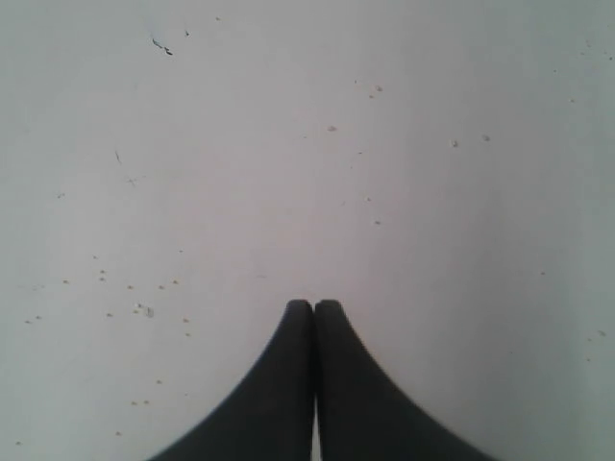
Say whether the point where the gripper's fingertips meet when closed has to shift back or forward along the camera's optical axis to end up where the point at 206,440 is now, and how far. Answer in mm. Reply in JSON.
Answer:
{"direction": "back", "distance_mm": 57}

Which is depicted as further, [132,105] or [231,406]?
[132,105]

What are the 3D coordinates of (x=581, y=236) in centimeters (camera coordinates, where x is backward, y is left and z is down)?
(-28.5, -16.5, 1.6)

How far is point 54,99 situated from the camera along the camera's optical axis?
0.259 metres

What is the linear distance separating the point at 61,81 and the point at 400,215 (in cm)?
20.3

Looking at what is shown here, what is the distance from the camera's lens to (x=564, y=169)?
0.957 ft

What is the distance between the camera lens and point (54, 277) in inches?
9.51

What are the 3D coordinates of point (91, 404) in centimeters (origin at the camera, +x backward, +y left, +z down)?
(-23.1, 10.4, 9.5)

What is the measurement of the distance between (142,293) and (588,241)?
0.257m

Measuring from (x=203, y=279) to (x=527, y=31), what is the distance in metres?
0.254

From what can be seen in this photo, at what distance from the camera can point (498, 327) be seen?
26.9 cm

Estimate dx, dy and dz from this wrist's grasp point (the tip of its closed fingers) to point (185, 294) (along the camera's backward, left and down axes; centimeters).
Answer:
(-12.9, 6.5, 1.3)

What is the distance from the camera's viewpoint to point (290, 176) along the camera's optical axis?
10.61 inches

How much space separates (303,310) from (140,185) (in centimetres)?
17.7

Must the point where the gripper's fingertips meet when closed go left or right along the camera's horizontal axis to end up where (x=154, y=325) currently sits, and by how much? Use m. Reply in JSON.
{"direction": "left", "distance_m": 0.079}

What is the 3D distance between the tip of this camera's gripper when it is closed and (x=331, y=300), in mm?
140

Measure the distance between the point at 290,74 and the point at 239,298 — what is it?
13.4 cm

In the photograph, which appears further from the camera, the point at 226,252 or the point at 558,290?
the point at 558,290

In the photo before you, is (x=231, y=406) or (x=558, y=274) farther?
(x=558, y=274)

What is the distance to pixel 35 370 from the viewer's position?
0.759ft

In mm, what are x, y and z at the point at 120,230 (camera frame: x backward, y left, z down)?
(-250, 98, 11)

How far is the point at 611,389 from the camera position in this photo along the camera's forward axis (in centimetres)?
27.1

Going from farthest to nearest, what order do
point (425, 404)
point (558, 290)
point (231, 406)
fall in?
point (558, 290) → point (425, 404) → point (231, 406)

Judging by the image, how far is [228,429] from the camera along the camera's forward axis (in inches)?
2.58

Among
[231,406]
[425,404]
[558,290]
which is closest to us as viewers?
[231,406]

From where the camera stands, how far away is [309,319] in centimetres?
10.3

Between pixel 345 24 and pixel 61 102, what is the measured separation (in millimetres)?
170
